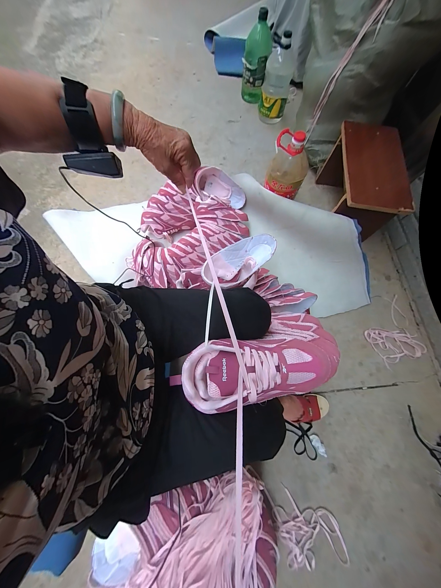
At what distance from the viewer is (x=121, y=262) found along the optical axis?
3.242ft

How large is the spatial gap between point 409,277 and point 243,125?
1280 mm

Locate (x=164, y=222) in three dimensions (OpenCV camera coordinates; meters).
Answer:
(-0.250, -0.320, 0.826)

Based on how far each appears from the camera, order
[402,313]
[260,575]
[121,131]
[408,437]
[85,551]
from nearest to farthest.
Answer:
[121,131], [260,575], [85,551], [408,437], [402,313]

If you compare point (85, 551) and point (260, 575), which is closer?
point (260, 575)

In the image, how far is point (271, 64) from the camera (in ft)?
3.332

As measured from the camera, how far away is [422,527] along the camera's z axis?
583mm

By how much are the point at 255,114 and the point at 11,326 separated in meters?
1.626

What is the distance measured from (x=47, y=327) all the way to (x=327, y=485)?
942 millimetres

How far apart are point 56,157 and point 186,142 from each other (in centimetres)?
126.6

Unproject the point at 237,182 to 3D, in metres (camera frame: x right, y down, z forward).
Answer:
(0.077, -0.515, 0.855)

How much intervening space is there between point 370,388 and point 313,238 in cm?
65.0

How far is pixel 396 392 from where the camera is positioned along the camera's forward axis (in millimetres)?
720

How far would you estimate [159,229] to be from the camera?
2.724 feet

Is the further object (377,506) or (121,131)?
(377,506)

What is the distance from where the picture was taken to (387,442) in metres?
0.670

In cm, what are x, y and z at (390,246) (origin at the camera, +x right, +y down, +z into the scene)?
(84.2, -23.7, 92.1)

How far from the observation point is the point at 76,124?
0.786ft

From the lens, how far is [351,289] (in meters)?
0.813

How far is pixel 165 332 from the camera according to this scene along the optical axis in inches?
13.19

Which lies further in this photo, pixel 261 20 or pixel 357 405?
pixel 261 20

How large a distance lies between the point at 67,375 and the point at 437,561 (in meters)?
1.130

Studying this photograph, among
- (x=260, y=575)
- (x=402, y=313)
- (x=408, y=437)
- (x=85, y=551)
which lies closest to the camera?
(x=260, y=575)
